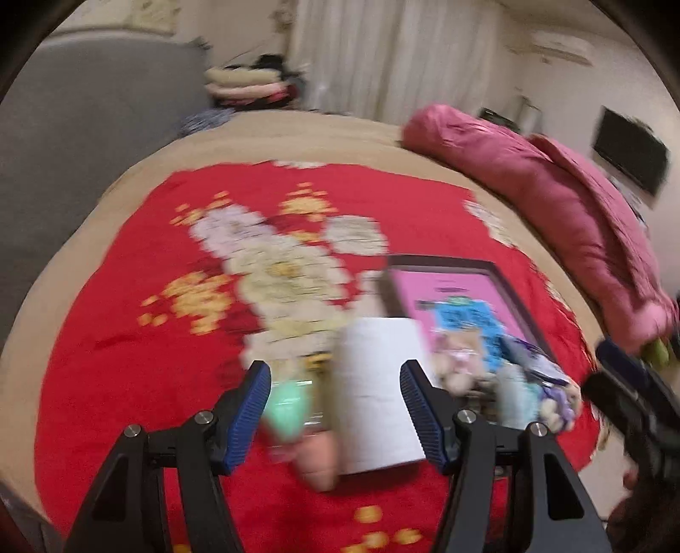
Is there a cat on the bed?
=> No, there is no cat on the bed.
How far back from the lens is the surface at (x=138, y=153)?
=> about 629 mm
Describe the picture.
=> Black gripper fingers with blue pads reach over a bed with a red floral cover, where a white rounded object and a box of small plush-looking items lie near a rolled pink quilt.
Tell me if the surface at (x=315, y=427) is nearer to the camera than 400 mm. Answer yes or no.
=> yes
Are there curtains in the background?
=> Yes, pale curtains hang at the back of the room.
